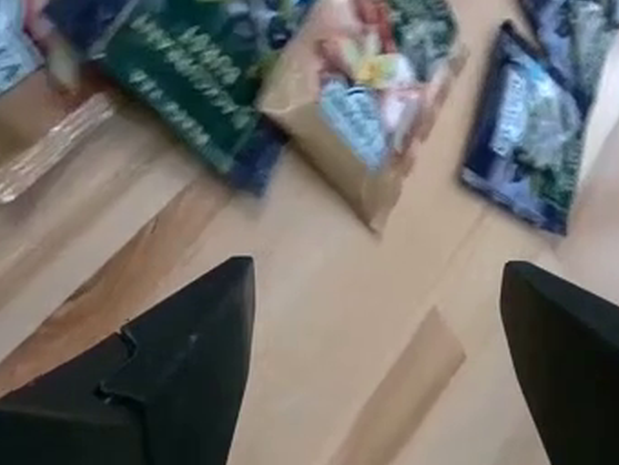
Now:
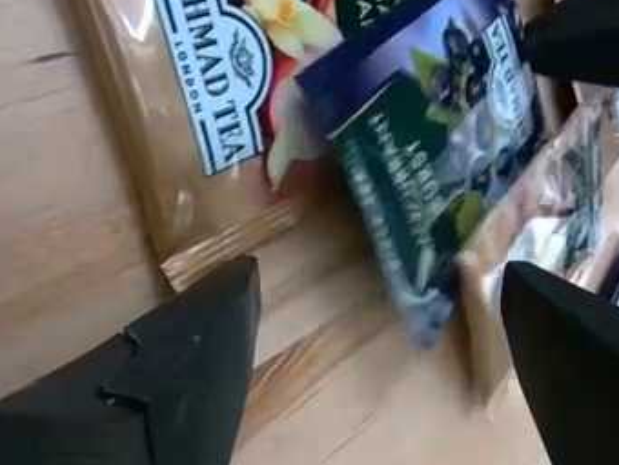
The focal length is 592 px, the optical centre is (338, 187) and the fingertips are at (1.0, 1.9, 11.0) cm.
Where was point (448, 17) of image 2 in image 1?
out of view
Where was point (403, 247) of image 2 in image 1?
[208, 121]
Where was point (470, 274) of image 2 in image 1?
[289, 120]
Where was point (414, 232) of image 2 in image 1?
[216, 105]
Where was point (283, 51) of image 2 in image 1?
out of view
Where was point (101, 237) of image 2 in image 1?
out of view
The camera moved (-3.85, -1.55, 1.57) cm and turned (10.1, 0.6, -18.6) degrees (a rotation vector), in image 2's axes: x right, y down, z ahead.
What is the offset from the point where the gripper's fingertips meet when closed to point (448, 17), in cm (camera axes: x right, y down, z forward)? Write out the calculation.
Match in image 1: out of view, so can't triangulate
Estimated depth: about 12.6 cm
Right of the camera = (x - centre x) * depth / focal length = (448 - 338) * 12.6 / 592 = 2.3 cm
Down from the camera = (y - centre y) * depth / focal length = (17 - 187) * 12.6 / 592 = -3.6 cm
Offset = (right, down, depth) - fingertips = (2.3, -3.6, 12.6) - (1.0, 1.9, 11.0) = (1.3, -5.5, 1.6) cm
Between the fingers? no
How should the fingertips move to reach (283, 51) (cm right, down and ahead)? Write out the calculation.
Match in image 1: out of view, so can't triangulate
Estimated depth: about 10.4 cm
Right of the camera = (x - centre x) * depth / focal length = (283 - 338) * 10.4 / 592 = -1.0 cm
Down from the camera = (y - centre y) * depth / focal length = (51 - 187) * 10.4 / 592 = -2.4 cm
Offset = (right, down, depth) - fingertips = (-1.0, -2.4, 10.4) - (1.0, 1.9, 11.0) = (-2.0, -4.3, -0.6) cm
Between the fingers? no
